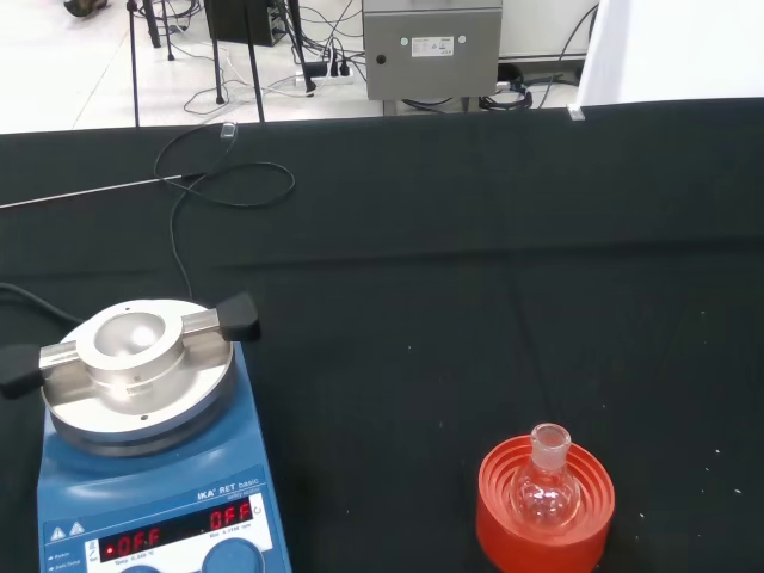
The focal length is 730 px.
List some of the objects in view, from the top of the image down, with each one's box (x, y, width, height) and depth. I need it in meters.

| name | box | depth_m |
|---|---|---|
| gray metal control box | [363, 0, 140, 100] | 2.428 |
| blue magnetic hotplate stirrer | [0, 294, 291, 279] | 0.535 |
| red plastic flask holder | [476, 436, 139, 137] | 0.499 |

